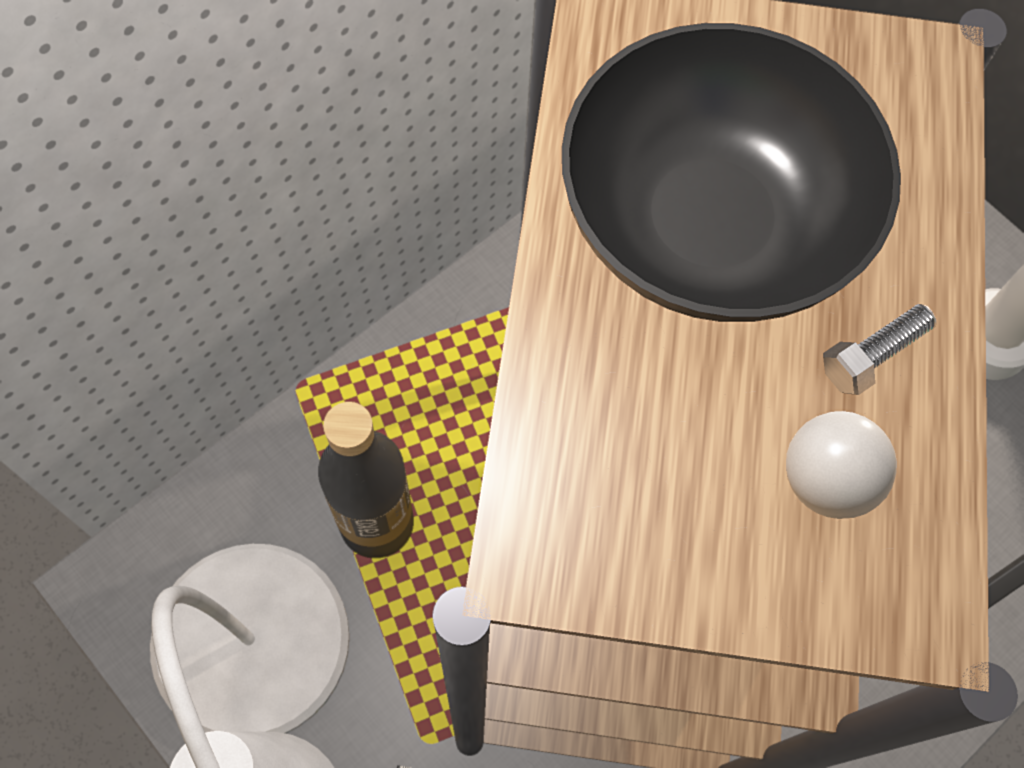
Check the photo: how much farther is the surface at (254, 342) than the ball near (841, 465)?
1: 526 mm
2: 825 mm
3: 1293 mm
4: 2027 mm
Answer: 3
Hey, which is nearer the camera, the bottle near (365, 483) or the bowl near (730, 172)?
1: the bowl
2: the bottle
Answer: 1
Distance of the bolt near (874, 350) from the lens?
1: 915 mm
2: 472 mm
3: 1774 mm
Answer: 2
Please report the distance between the lens and the surface at (1003, 504).
1: 207 mm
2: 95 mm
3: 985 mm
4: 452 mm
Answer: 3
Could you tell me how far apart the bottle near (365, 483) and the surface at (1003, 504) really are?
1: 850 mm
2: 532 mm
Answer: 2
please estimate depth for the surface at (720, 24)
1: 212 mm
2: 139 mm
3: 323 mm
4: 492 mm
Answer: 4
Hey, which is nearer the camera, the surface at (464, 58) or the surface at (369, 2)?
1: the surface at (464, 58)
2: the surface at (369, 2)
Answer: 2
The surface at (521, 24) or the surface at (365, 518): which one is farther away from the camera?
1: the surface at (365, 518)
2: the surface at (521, 24)
Answer: 2
